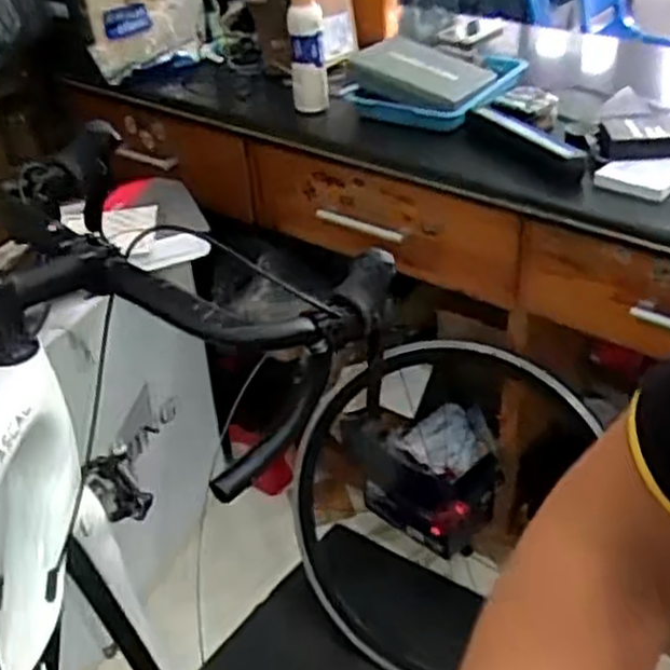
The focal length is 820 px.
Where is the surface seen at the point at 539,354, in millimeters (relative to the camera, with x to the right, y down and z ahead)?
(359, 34, 1427)

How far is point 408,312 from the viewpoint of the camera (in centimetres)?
162.9

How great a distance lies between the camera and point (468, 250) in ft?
4.269

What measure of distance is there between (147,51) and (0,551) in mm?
1288

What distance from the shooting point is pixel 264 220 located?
64.23 inches

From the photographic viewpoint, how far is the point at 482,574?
5.384 feet

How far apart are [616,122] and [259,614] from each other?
1.087 meters

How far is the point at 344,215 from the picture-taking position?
1.431 m

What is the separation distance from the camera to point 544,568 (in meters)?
0.343

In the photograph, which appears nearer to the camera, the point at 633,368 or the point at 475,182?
the point at 475,182

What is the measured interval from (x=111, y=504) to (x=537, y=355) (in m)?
0.812

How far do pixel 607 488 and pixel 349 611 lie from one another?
4.344ft

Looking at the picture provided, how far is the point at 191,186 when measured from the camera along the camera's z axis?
5.596 feet

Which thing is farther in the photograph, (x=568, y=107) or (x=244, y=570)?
(x=244, y=570)

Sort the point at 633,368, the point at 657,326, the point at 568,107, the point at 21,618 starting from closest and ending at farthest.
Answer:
the point at 21,618 → the point at 657,326 → the point at 568,107 → the point at 633,368

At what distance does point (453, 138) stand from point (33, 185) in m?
0.720

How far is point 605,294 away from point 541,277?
0.103 m

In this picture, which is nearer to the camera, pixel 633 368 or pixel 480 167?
pixel 480 167

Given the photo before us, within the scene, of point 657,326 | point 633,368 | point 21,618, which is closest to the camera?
point 21,618

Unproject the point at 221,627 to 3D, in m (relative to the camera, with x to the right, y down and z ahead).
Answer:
(-0.246, 0.638, 1.819)

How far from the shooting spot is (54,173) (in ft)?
3.097

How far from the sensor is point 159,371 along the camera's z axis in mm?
1571

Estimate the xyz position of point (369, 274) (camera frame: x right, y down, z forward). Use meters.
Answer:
(0.031, -0.054, 0.729)
